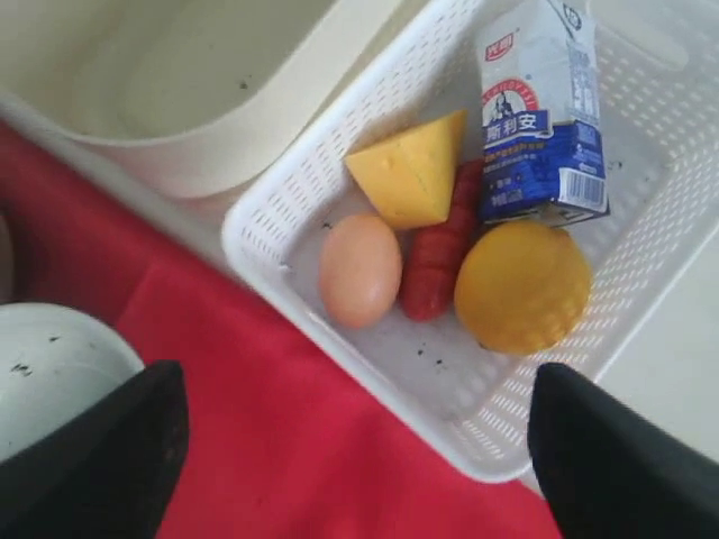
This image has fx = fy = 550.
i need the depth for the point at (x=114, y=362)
0.270 meters
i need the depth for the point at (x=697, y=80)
0.255 meters
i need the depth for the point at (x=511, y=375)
0.279 meters
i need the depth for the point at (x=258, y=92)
0.169 meters
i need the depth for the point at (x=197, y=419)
0.282 meters
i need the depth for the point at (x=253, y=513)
0.274 meters
